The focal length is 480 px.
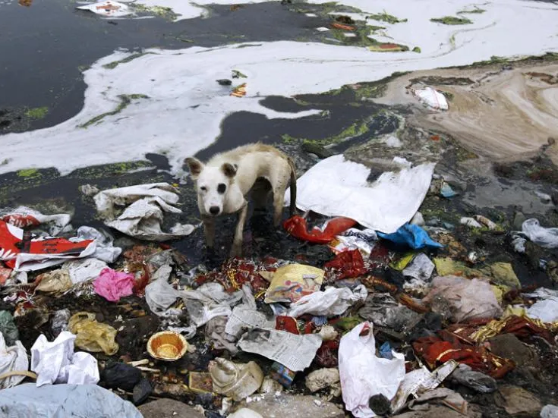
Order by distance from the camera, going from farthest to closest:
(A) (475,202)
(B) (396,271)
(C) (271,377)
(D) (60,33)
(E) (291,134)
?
(D) (60,33) → (E) (291,134) → (A) (475,202) → (B) (396,271) → (C) (271,377)

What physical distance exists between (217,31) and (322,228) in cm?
849

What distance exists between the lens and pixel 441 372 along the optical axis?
4008 mm

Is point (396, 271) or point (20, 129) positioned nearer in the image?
point (396, 271)

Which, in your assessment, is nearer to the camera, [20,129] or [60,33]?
[20,129]

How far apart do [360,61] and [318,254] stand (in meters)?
7.24

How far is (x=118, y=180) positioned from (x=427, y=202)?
445cm

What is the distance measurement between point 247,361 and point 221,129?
5.09 metres

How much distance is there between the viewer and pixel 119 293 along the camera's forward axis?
4.79 meters

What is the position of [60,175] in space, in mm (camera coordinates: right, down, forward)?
(-3217, -491, 6882)

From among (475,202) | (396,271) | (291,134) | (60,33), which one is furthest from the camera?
(60,33)

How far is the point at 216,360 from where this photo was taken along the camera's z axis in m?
4.10

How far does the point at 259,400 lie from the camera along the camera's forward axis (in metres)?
3.85

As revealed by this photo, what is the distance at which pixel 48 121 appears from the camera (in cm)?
811

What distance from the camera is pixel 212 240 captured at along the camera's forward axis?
5627mm

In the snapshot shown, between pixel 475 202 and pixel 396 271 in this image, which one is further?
pixel 475 202

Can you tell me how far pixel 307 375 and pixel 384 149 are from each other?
491cm

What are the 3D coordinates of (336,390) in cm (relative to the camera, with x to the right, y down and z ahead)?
(47, 149, 398)

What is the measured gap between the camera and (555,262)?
591cm

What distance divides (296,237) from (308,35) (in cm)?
846

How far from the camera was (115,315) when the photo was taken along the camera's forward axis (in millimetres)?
4598

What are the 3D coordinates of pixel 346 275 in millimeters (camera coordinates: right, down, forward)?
(743, 739, 5364)

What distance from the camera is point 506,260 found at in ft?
19.3
